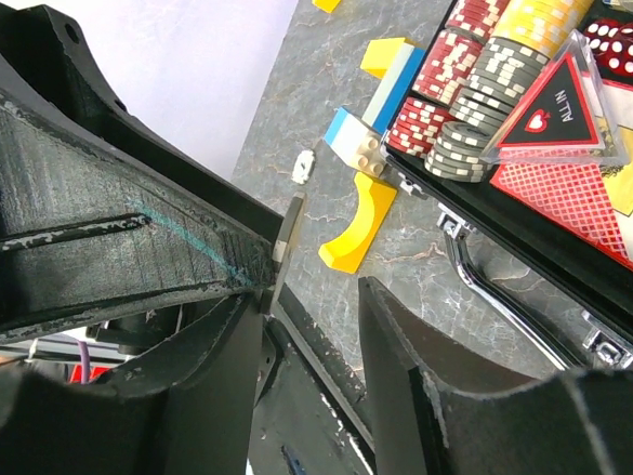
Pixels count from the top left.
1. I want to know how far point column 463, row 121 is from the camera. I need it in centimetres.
About 27.2 centimetres.
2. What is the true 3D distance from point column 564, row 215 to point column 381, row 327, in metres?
About 0.146 metres.
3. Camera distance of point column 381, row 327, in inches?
About 3.9 inches.
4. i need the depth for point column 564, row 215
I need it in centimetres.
About 20.6 centimetres.
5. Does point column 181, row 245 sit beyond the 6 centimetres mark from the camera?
Yes.
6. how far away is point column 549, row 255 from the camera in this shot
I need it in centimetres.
About 19.3 centimetres.
